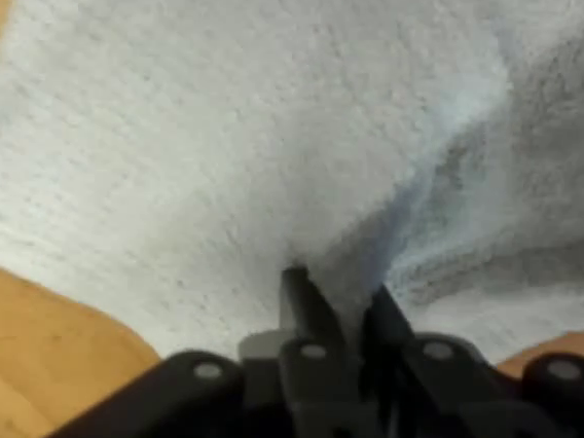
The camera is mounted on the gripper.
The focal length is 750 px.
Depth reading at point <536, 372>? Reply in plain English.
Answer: From where the picture was taken, point <536, 372> is about 126mm away.
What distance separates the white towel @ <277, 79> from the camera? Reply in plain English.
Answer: The estimated depth of the white towel @ <277, 79> from the camera is 161mm.
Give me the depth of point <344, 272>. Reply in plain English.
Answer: From the look of it, point <344, 272> is 167mm from the camera.
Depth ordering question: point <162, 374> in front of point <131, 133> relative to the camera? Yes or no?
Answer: yes
